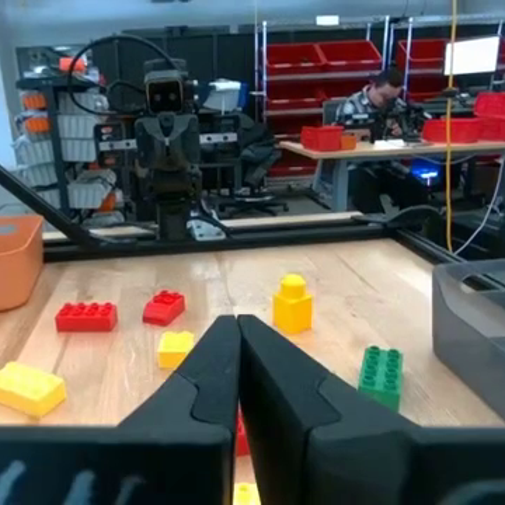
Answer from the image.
**Question:** What move in the plane normal to the approach direction makes the tool tip face the green studded plastic brick located at (379, 386) head-on?
**Answer:** right: 13.8 cm, down: 16.8 cm

**Question:** What move in the plane normal to the approach direction makes the tool tip face the yellow brick located at (24, 387) head-on?
**Answer:** left: 15.1 cm, down: 18.3 cm

**Question:** Question for the scene: gripper goes 30 cm ahead in its facing direction — is the green studded plastic brick located at (379, 386) still beyond it? True or false?
**Answer:** false

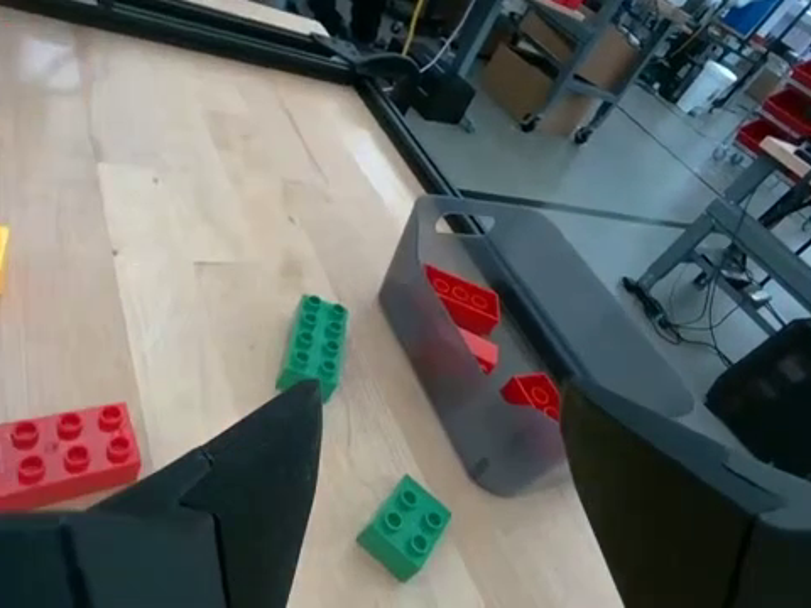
**Question:** What move in the plane normal to the approach direction makes the tool tip face the red block located at (32, 463) head-on?
**Answer:** left: 15.1 cm, down: 7.8 cm

**Question:** What move in the plane normal to the approach direction makes the tool tip face the gray bin located at (506, 436) head-on?
**Answer:** right: 5.5 cm, down: 11.8 cm

**Question:** Question for the scene: gripper goes 15 cm ahead in its facing direction — is the red block located at (32, 463) still beyond it? True or false?
**Answer:** false

